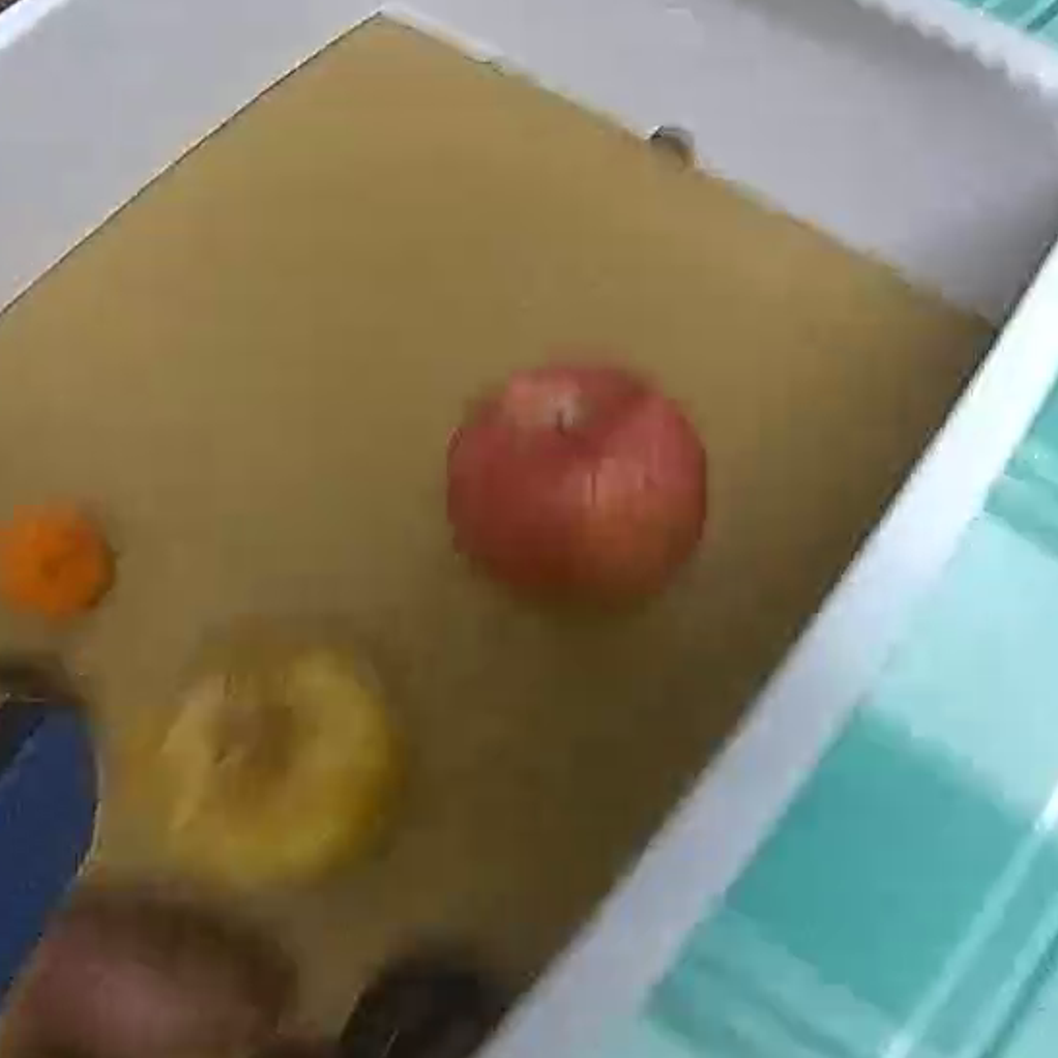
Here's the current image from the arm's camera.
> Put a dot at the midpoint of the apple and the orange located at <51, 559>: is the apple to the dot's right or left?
right
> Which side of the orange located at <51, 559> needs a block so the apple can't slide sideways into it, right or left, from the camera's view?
right
